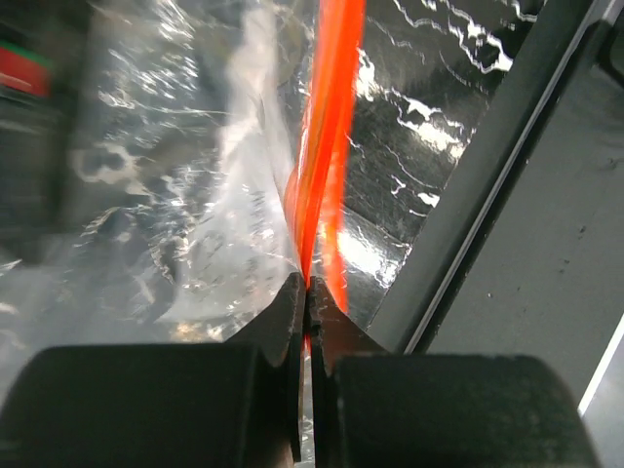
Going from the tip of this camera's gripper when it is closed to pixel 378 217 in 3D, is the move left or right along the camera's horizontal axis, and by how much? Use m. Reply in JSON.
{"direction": "right", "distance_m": 0.042}

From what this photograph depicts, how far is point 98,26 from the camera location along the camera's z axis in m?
0.202

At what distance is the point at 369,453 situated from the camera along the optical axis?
0.030 meters

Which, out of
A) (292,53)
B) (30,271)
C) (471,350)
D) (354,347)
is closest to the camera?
(354,347)

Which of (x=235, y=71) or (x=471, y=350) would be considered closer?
(x=235, y=71)

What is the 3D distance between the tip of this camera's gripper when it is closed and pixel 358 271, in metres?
0.087

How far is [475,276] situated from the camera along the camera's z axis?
0.245 metres

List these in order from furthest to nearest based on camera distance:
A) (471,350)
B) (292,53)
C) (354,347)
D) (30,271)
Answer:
(471,350) → (292,53) → (30,271) → (354,347)

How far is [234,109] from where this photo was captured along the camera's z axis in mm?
220

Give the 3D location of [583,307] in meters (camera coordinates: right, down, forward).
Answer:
(0.185, 0.048, 0.257)

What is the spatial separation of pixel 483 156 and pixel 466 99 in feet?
0.125

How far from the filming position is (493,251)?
248 millimetres

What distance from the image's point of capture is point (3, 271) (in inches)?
7.64

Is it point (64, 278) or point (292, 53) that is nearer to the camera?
point (64, 278)

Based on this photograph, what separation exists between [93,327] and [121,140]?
0.102 metres

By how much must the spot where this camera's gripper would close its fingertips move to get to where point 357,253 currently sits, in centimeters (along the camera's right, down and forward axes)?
(2.9, -0.9, 8.2)

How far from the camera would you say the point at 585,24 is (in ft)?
0.860

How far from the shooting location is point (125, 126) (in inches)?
8.09

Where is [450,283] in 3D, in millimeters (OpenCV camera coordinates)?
(89, 29, 244)

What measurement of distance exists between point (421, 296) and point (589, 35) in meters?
0.218

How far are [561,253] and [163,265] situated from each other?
255 mm

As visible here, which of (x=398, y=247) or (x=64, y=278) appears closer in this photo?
(x=64, y=278)

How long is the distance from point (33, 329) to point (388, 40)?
0.260m

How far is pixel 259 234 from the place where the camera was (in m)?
0.221

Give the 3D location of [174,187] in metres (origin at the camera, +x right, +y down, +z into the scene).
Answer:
(-0.077, -0.028, 0.210)

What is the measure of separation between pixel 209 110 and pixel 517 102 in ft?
0.656

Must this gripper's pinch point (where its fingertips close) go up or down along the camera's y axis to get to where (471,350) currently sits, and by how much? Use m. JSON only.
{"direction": "down", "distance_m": 0.054}
